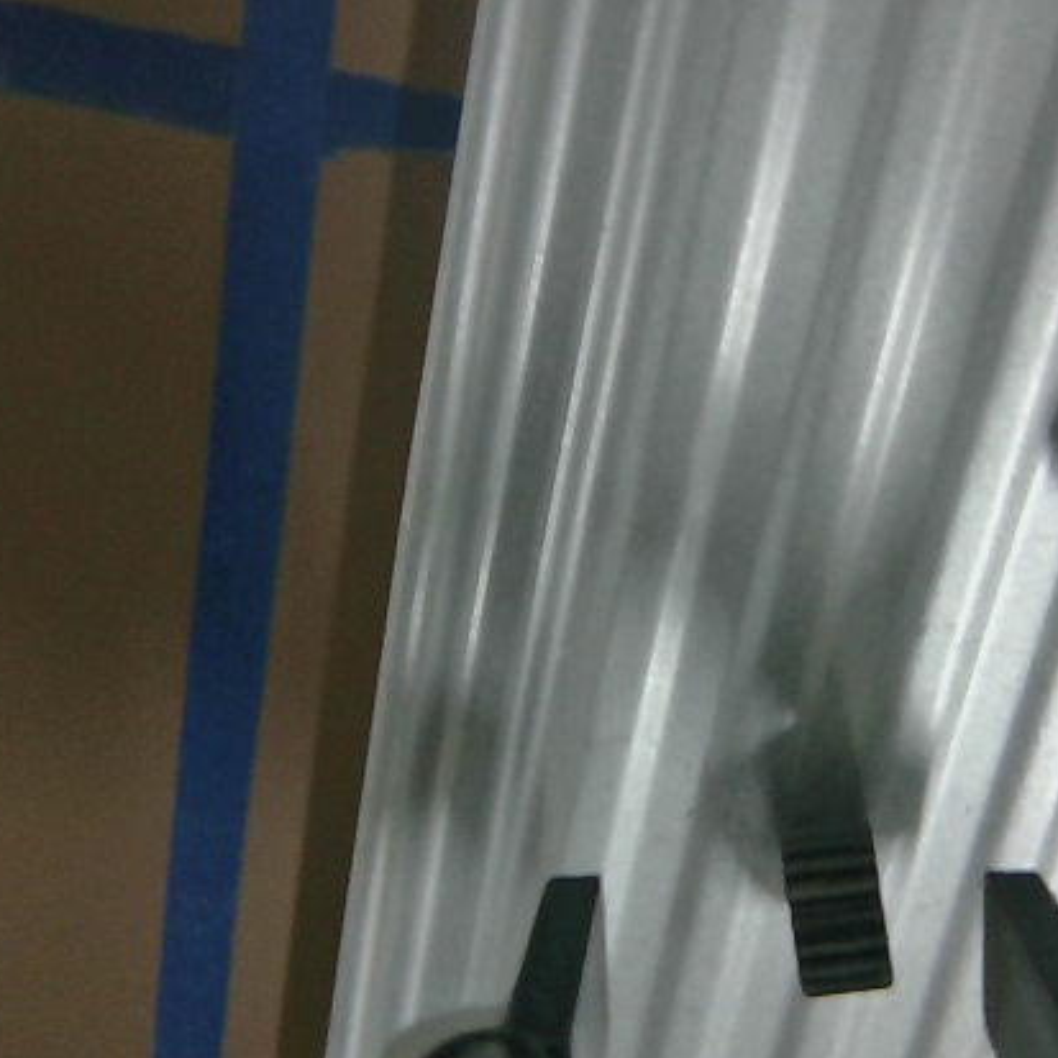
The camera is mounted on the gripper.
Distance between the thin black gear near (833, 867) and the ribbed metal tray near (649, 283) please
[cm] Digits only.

7.8

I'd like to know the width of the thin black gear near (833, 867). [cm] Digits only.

1.1

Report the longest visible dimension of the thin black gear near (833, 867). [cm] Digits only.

1.8

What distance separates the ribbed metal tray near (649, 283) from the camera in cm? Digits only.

14.2

